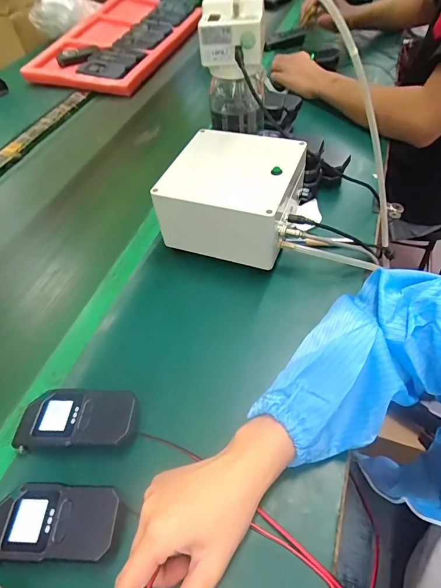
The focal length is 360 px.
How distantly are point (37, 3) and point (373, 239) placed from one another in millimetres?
1122

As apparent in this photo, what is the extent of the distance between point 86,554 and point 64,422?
0.117 meters

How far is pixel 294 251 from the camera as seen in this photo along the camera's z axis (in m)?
0.464

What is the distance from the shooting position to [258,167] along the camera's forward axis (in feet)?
1.512

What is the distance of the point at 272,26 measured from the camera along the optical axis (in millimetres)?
1263

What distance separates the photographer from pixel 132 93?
2.779ft

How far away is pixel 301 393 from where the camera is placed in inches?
12.42

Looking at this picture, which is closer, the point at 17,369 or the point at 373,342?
the point at 373,342

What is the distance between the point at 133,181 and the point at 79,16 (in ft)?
2.011

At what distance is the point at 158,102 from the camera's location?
1.056m

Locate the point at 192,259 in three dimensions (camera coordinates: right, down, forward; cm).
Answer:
(-3.8, -4.7, 49.6)

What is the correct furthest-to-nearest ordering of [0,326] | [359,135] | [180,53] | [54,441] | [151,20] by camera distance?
[151,20] > [180,53] > [0,326] > [359,135] > [54,441]

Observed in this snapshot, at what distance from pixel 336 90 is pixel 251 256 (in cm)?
44.5

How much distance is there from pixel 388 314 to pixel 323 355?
0.076 m

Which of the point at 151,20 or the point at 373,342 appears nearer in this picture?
the point at 373,342

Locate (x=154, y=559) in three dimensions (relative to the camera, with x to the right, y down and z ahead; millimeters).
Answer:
(-46, 186, 252)

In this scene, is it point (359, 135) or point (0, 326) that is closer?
point (359, 135)

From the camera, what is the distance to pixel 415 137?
65.0cm

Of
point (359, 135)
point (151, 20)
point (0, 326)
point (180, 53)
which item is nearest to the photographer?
point (359, 135)

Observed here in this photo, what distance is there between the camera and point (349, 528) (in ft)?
1.504

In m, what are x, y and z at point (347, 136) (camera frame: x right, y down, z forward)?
(0.237, -0.294, 0.672)

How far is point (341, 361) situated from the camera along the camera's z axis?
309mm

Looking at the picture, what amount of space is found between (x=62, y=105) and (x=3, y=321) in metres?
0.508
